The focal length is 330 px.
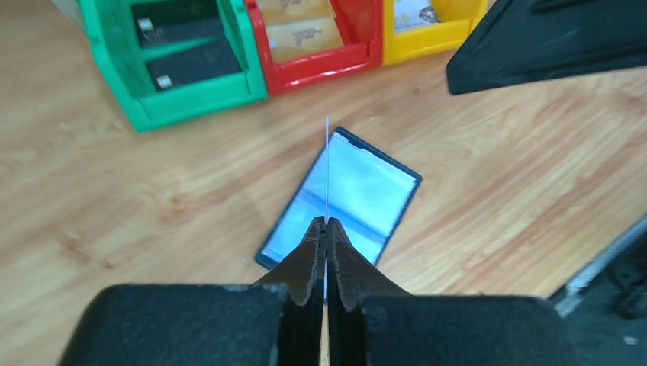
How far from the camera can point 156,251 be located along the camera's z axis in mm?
293

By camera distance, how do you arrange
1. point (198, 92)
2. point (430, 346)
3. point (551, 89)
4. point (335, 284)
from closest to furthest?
point (430, 346), point (335, 284), point (198, 92), point (551, 89)

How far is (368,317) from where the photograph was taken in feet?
0.105

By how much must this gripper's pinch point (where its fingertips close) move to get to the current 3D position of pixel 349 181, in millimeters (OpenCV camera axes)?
(20, -22, 173)

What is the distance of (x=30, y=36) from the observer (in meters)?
0.316

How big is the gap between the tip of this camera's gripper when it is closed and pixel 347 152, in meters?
0.185

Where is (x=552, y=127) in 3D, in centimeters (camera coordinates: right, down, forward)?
(26.4, -6.9, 38.6)

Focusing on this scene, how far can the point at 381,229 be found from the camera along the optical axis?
0.319 meters

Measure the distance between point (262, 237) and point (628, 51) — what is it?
275 millimetres

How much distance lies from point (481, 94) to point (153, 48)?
358 millimetres

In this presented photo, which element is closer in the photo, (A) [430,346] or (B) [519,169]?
(A) [430,346]

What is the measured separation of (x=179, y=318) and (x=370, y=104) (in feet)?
1.131

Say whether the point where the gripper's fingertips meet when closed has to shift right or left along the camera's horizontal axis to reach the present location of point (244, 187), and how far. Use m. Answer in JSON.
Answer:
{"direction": "left", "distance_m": 0.080}

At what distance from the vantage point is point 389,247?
1.071 ft

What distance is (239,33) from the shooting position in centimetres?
28.2

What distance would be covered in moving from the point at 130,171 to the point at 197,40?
0.491 ft

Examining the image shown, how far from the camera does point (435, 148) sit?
14.04 inches

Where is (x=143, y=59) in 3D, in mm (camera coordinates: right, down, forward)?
(-184, -125, 323)

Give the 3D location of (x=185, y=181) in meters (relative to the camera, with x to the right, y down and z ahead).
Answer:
(-0.135, -0.004, 0.310)

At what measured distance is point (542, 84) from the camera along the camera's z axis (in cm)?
39.7

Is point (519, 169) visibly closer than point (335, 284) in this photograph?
No

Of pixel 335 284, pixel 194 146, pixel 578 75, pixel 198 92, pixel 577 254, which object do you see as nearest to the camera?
pixel 335 284

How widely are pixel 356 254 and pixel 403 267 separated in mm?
240

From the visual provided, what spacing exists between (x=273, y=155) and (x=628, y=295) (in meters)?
0.400

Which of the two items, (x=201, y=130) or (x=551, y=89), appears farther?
(x=551, y=89)

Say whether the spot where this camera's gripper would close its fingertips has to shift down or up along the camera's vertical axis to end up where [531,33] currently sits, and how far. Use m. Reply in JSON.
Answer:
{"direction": "up", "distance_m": 0.069}

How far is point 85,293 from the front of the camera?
27.8 cm
